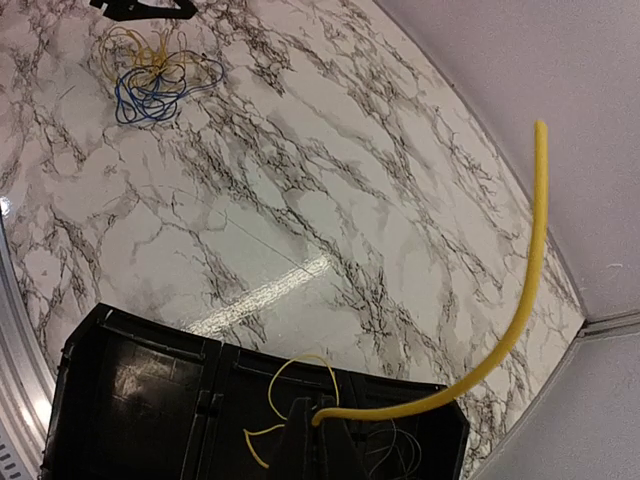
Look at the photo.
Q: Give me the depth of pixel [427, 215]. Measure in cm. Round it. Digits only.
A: 43
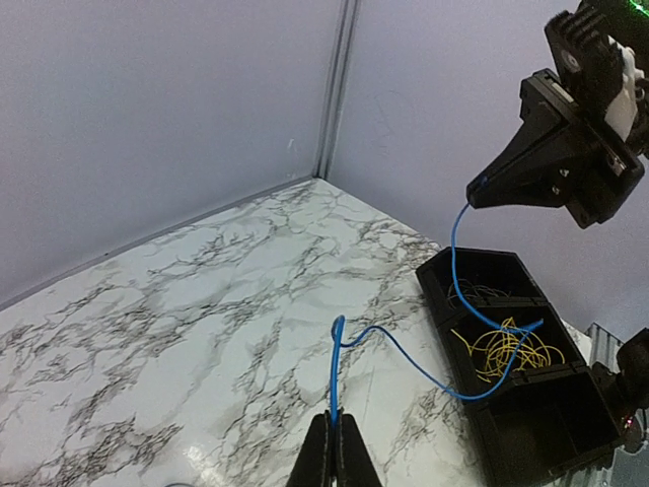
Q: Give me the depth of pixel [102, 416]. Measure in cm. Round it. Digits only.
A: 29
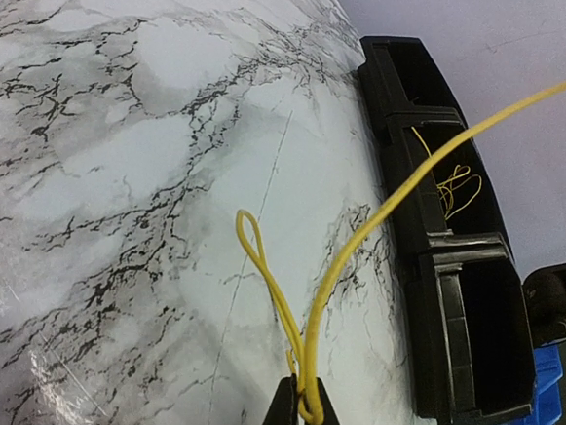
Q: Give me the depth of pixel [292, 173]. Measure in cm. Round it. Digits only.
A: 17
